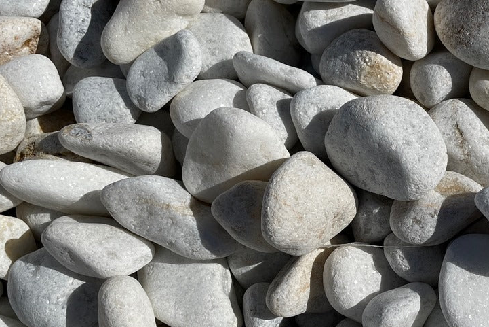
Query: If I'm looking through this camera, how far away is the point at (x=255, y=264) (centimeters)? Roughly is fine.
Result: 43 cm.
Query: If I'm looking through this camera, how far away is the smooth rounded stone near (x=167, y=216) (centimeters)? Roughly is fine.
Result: 41 cm.
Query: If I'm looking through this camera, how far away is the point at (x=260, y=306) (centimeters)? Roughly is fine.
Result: 42 cm.
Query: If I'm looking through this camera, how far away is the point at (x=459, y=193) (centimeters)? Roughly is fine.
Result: 41 cm.
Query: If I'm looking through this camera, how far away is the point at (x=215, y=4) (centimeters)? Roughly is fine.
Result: 47 cm.
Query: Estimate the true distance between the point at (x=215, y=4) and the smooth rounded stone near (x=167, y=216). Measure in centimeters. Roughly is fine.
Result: 11 cm.
